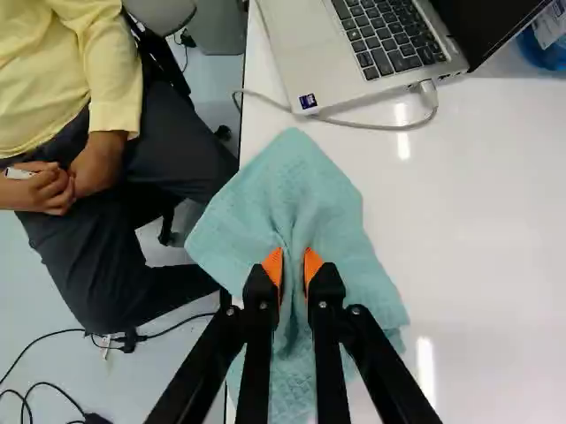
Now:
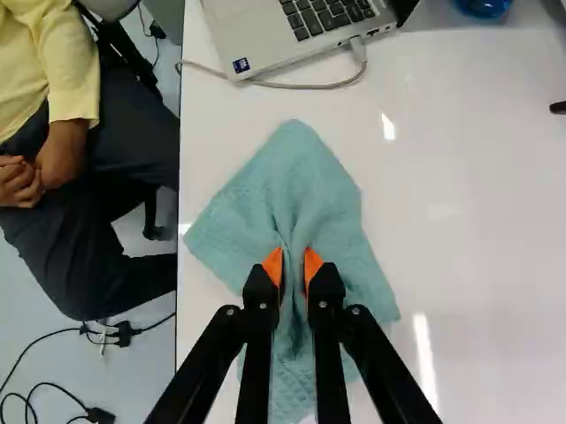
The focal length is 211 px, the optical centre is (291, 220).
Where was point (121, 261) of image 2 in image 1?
[144, 272]
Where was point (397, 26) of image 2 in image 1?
[468, 72]
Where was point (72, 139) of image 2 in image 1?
[111, 149]
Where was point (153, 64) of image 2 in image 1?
[182, 72]
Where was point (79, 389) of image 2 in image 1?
[78, 393]
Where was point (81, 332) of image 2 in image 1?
[86, 334]
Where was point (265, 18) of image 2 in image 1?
[333, 53]
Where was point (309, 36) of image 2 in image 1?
[379, 76]
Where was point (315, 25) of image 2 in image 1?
[385, 65]
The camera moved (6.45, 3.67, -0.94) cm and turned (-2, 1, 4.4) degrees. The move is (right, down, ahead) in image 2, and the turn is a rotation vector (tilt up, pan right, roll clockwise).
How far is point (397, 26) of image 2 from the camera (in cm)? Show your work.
Same point in image 1: (468, 72)
Lens distortion: too large to triangulate
Estimated depth ≈ 26.1 cm
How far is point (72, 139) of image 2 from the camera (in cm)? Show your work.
Same point in image 1: (111, 149)
Lens distortion: too large to triangulate
Estimated depth ≈ 41.3 cm
